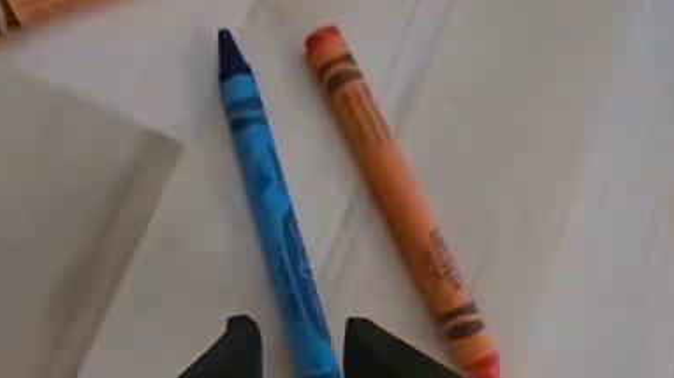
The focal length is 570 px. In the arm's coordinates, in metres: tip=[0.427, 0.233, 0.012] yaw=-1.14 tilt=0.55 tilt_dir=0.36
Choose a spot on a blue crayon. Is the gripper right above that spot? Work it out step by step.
Blue crayon: pixel (282, 245)
Where the gripper would land: (307, 341)
Error right in the picture ~ -0.005 m
Error up in the picture ~ 0.021 m
Picture right, in the arm's axes = (cos(yaw), sin(yaw)) = (cos(-1.14), sin(-1.14)) = (0.418, -0.909)
Picture up, in the arm's axes = (-sin(yaw), cos(yaw)) = (0.909, 0.418)
Move = error right * picture right + error up * picture up = -0.005 * (0.418, -0.909) + 0.021 * (0.909, 0.418) = (0.017, 0.013) m
Goal = tip + move = (0.427, 0.233) + (0.017, 0.013) = (0.444, 0.246) m
Length of the move = sqrt(0.017**2 + 0.013**2) = 0.021 m
Lined up (within 0.02 m)? 0.021 >= 0.02, so no
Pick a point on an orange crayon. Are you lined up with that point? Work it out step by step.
Orange crayon: pixel (405, 211)
Where the gripper would land: (307, 341)
Error right in the picture ~ 0.023 m
Error up in the picture ~ 0.028 m
Picture right, in the arm's axes = (cos(yaw), sin(yaw)) = (cos(-1.14), sin(-1.14)) = (0.418, -0.909)
Picture up, in the arm's axes = (-sin(yaw), cos(yaw)) = (0.909, 0.418)
Move = error right * picture right + error up * picture up = 0.023 * (0.418, -0.909) + 0.028 * (0.909, 0.418) = (0.035, -0.009) m
Goal = tip + move = (0.427, 0.233) + (0.035, -0.009) = (0.462, 0.224) m
Length of the move = sqrt(0.035**2 + (-0.009)**2) = 0.036 m
Lined up (within 0.02 m)? 0.036 >= 0.02, so no
